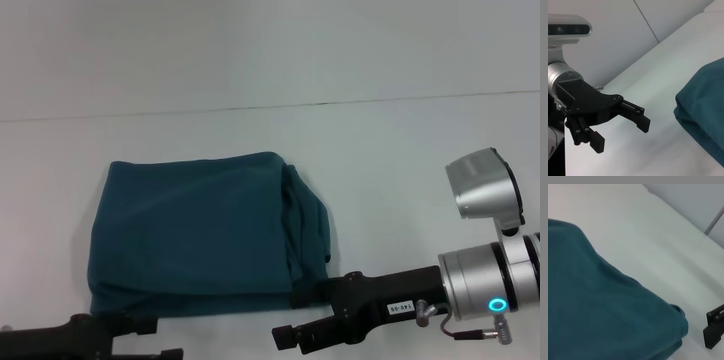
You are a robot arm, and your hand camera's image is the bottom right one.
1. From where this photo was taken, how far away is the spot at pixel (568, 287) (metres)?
Maybe 0.365 metres.
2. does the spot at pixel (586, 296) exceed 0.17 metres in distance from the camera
Yes.
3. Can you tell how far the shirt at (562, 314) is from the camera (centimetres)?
It's 32.8 centimetres away.
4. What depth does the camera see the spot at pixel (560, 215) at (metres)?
Estimated at 0.494 metres.
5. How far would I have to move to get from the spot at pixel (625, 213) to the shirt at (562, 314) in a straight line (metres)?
Close to 0.358 metres.
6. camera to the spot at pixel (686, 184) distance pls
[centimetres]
Close to 85.2 centimetres.
